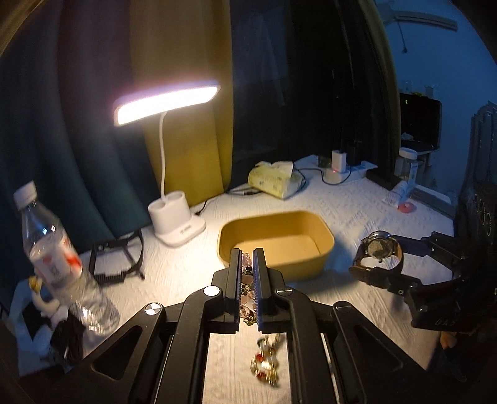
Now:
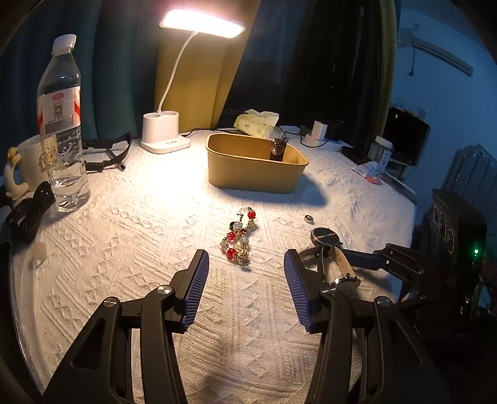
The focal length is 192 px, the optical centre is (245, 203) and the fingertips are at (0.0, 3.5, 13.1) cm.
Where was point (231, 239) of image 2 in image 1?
[259, 360]
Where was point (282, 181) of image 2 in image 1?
[308, 271]
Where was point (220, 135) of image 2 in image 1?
[232, 223]
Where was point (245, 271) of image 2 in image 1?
[275, 388]
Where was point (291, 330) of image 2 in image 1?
out of view
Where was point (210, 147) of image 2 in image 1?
[223, 246]
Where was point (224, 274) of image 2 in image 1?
[255, 394]
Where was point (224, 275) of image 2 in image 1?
[255, 395]
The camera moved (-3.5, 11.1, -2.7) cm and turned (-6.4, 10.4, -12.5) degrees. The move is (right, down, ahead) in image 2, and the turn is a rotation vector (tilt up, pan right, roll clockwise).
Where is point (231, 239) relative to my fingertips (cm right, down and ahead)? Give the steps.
Match in image 1: (259, 360)
Lens distortion: too large to triangulate
Estimated depth ≈ 20.0 cm
Right of the camera = (x − centre x) × depth / focal length = (231 − 245) × 20.0 / 192 = -1.5 cm
Down from the camera = (y − centre y) × depth / focal length = (239 − 203) × 20.0 / 192 = 3.8 cm
Offset = (right, down, depth) − fingertips = (-1.5, 3.8, 20.0) − (0.0, 3.5, 13.1) = (-1.5, 0.3, 6.9) cm
Is that point where the fingertips would close? no
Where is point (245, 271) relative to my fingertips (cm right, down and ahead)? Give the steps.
Match in image 1: (275, 388)
Lens distortion: too large to triangulate
Estimated depth ≈ 17.3 cm
Right of the camera ≈ 0.0 cm
Down from the camera ≈ 6.4 cm
Offset = (right, down, depth) − fingertips = (0.0, 6.4, 17.3) − (0.0, 3.5, 13.1) = (0.0, 2.9, 4.2) cm
Is that point where the fingertips would close? no
